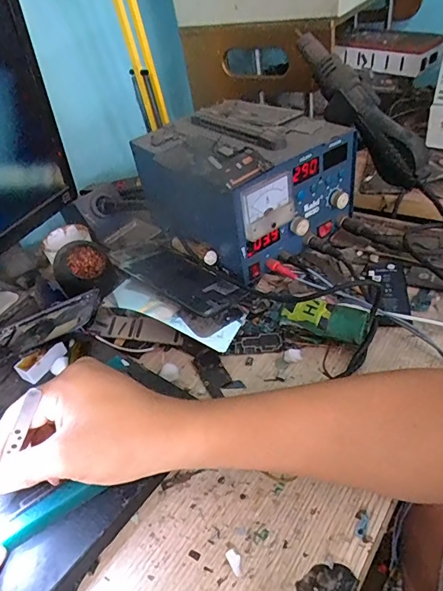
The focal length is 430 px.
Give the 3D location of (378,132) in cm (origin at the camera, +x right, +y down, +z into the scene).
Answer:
(17.8, -18.5, 49.0)

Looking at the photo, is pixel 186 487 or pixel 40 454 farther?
pixel 186 487

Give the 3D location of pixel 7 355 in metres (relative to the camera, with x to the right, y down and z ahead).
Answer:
(-0.219, 0.061, 0.443)

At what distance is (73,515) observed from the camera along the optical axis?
1.064 ft

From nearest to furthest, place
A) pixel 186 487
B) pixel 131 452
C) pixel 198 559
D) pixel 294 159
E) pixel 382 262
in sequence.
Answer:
pixel 131 452 → pixel 198 559 → pixel 186 487 → pixel 294 159 → pixel 382 262

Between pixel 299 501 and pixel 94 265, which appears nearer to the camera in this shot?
pixel 299 501

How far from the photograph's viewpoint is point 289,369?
0.420 metres

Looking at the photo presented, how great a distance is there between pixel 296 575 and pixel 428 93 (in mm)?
715

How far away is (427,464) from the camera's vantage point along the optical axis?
0.927 feet

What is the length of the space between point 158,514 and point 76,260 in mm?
320

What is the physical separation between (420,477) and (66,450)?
229 mm

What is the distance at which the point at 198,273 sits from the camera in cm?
49.3

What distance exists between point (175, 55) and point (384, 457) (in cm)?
75.2

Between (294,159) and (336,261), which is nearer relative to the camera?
(294,159)

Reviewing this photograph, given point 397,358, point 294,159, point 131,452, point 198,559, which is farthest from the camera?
point 294,159

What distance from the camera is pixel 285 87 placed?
2.258 feet

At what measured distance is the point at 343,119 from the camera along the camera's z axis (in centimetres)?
53.0

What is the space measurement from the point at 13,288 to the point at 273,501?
0.433m

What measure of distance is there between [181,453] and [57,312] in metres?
0.274

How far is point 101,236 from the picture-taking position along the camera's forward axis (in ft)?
2.073

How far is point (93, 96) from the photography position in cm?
77.6

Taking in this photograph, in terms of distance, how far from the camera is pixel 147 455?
279 millimetres

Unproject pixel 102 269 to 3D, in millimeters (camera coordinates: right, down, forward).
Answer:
(-152, -33, 552)
